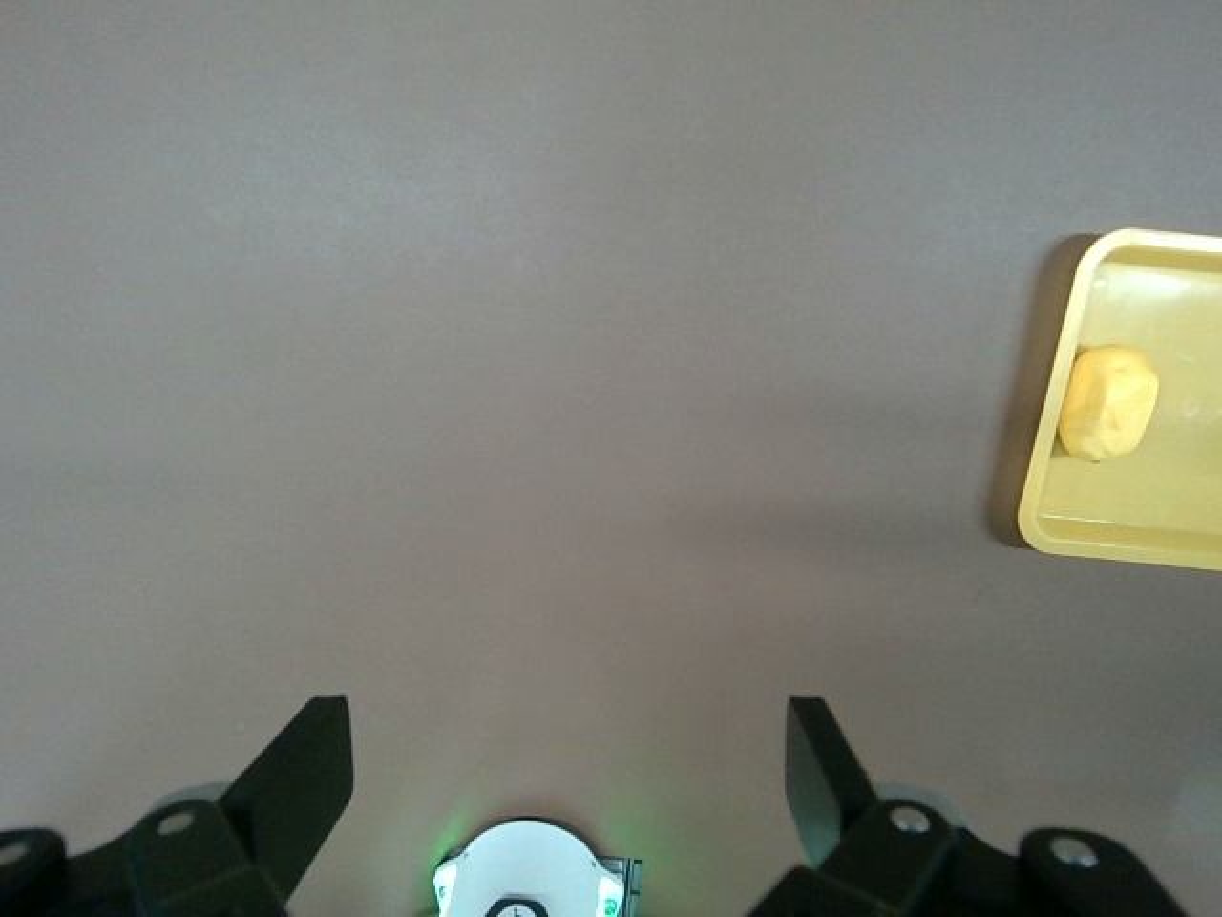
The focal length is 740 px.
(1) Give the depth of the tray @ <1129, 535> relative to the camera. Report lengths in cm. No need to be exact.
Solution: It's 62 centimeters away.
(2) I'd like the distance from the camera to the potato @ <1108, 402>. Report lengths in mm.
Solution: 562 millimeters, roughly.
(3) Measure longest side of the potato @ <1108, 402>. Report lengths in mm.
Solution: 91 millimeters, roughly.
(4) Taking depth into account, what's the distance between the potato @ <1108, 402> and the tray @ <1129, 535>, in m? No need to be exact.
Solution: approx 0.14 meters
